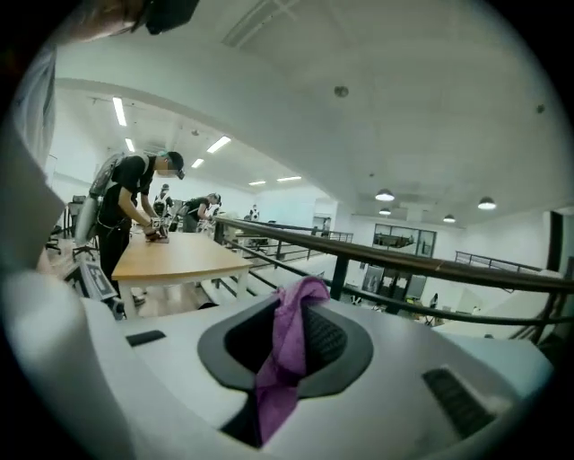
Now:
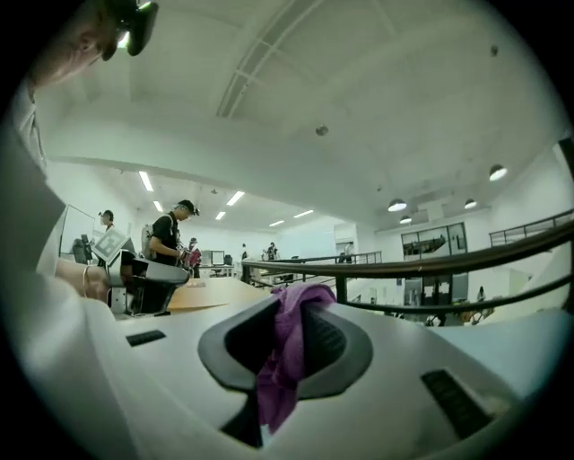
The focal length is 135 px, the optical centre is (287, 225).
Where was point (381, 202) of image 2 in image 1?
[368, 188]
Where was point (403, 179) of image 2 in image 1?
[398, 173]
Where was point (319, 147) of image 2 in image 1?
[328, 111]
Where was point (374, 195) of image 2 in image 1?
[364, 179]
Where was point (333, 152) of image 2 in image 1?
[341, 121]
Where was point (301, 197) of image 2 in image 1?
[295, 158]
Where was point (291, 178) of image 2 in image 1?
[288, 134]
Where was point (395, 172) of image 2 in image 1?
[393, 164]
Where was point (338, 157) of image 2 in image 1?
[344, 128]
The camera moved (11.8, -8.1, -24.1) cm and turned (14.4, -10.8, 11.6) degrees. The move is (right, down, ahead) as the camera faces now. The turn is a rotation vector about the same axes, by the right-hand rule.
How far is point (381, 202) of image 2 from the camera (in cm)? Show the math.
In image 1: (368, 188)
Lens distortion: too large to triangulate
Estimated depth ≈ 428.0 cm
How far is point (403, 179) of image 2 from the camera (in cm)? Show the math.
In image 1: (398, 173)
Lens distortion: too large to triangulate
Estimated depth ≈ 312.9 cm
